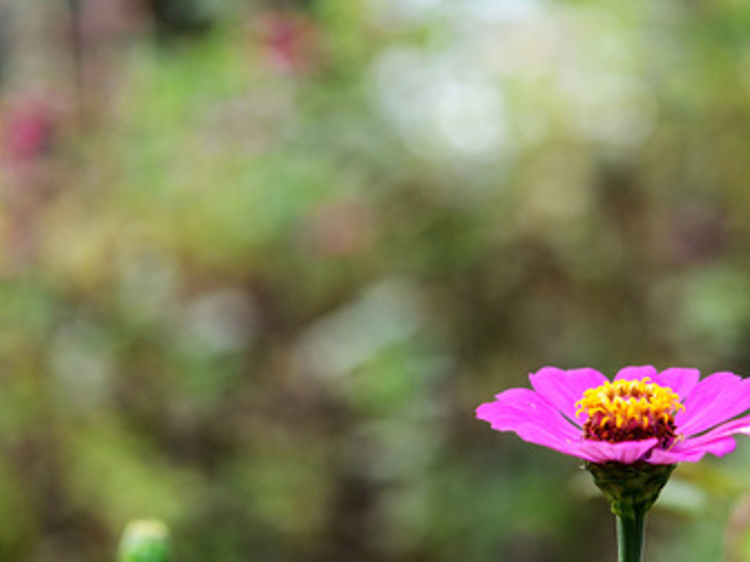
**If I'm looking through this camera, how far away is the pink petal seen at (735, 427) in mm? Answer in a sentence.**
By my estimate, the pink petal seen at (735, 427) is 338 mm from the camera.

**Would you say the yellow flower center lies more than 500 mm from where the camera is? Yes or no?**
no

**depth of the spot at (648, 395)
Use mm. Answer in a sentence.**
Relative to the camera, the spot at (648, 395) sits at a depth of 360 mm.

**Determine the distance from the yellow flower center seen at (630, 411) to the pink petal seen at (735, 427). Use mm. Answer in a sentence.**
Between the yellow flower center seen at (630, 411) and the pink petal seen at (735, 427), the distance is 21 mm.

